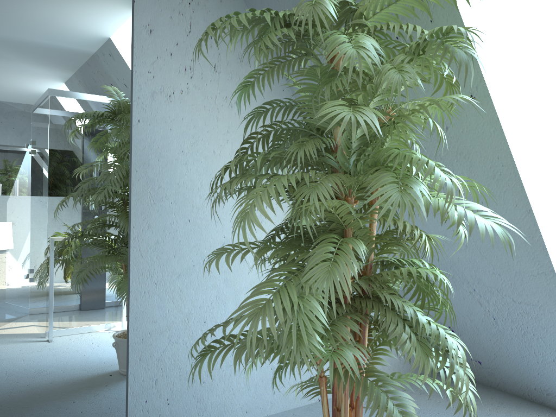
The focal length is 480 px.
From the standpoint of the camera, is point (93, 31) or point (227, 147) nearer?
point (93, 31)

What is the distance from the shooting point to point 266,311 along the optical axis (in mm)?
1180

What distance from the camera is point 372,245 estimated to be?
58.7 inches

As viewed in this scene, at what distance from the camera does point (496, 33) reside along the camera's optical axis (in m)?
1.89

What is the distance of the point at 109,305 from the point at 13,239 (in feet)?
1.63

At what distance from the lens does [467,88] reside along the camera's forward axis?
192 centimetres

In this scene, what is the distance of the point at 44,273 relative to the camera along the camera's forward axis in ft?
6.64

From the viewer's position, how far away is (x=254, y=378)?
2.60 meters

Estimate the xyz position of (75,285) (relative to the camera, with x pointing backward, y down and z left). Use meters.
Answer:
(-2.10, 0.34, 0.88)

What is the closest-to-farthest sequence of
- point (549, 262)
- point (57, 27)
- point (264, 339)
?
point (264, 339), point (57, 27), point (549, 262)

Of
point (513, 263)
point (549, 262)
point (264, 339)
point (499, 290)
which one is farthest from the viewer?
point (499, 290)

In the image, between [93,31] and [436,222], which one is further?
[436,222]

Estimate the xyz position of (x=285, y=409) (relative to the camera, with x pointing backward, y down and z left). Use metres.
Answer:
(-2.72, 1.14, -0.04)

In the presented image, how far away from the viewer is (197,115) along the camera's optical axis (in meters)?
2.39

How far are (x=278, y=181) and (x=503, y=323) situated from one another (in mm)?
2009

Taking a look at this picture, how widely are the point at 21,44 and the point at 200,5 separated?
0.86 meters

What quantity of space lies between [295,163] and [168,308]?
3.83 feet

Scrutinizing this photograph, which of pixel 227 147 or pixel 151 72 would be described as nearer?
pixel 151 72

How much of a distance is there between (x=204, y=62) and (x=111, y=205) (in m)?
0.85

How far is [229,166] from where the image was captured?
1.45 m

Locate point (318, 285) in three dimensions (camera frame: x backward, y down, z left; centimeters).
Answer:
(-125, 20, -11)

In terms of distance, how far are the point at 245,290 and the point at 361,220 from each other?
1.30 metres

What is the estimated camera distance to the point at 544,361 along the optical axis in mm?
2612
